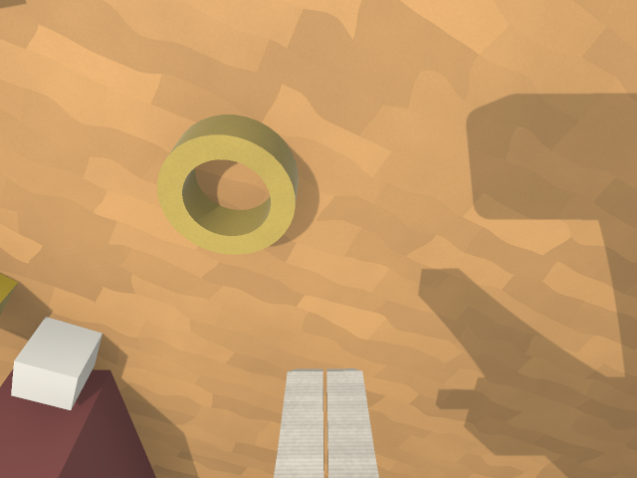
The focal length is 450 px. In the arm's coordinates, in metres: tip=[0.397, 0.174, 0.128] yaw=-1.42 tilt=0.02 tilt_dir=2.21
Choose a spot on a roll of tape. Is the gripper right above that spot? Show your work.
Roll of tape: pixel (216, 218)
Where the gripper would land: (327, 168)
Error right in the image ≈ -0.044 m
Error up in the image ≈ -0.017 m
Image right, in the arm's axes = (cos(yaw), sin(yaw)) = (cos(-1.42), sin(-1.42)) = (0.150, -0.989)
Image up, in the arm's axes = (-sin(yaw), cos(yaw)) = (0.989, 0.150)
Move = error right × image right + error up × image up = -0.044 × (0.150, -0.989) + (-0.017) × (0.989, 0.150) = (-0.023, 0.041) m
Target = tip + move = (0.397, 0.174) + (-0.023, 0.041) = (0.374, 0.215) m
Distance to move = √((-0.023)² + 0.041²) = 0.047 m
Lined up (within 0.02 m)? 0.047 ≥ 0.02, so no
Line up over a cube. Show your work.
Cube: pixel (55, 363)
Where the gripper would land: (327, 168)
Error right in the image ≈ -0.128 m
Error up in the image ≈ -0.088 m
Image right, in the arm's axes = (cos(yaw), sin(yaw)) = (cos(-1.42), sin(-1.42)) = (0.150, -0.989)
Image up, in the arm's axes = (-sin(yaw), cos(yaw)) = (0.989, 0.150)
Move = error right × image right + error up × image up = -0.128 × (0.150, -0.989) + (-0.088) × (0.989, 0.150) = (-0.106, 0.113) m
Target = tip + move = (0.397, 0.174) + (-0.106, 0.113) = (0.291, 0.287) m
Distance to move = √((-0.106)² + 0.113²) = 0.155 m
Lined up before moving (within 0.02 m)? 0.155 ≥ 0.02, so no
